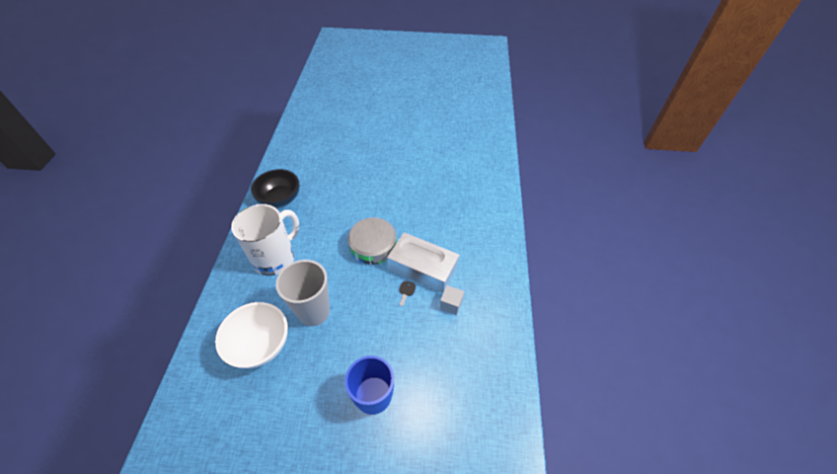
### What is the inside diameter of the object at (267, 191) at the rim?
about 81 mm

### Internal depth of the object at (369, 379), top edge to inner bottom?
about 64 mm

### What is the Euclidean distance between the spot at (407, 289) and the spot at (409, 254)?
about 59 mm

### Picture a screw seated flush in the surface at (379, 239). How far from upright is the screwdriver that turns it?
about 0 degrees

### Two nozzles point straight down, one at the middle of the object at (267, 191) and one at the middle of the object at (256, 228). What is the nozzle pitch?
about 150 mm

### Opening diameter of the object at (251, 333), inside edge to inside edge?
about 93 mm

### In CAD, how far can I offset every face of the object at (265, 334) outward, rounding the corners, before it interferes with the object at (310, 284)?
about 13 mm

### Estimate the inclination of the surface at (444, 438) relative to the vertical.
about 90 degrees

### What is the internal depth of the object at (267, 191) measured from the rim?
about 28 mm

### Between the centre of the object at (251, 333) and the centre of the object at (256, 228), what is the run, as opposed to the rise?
about 163 mm

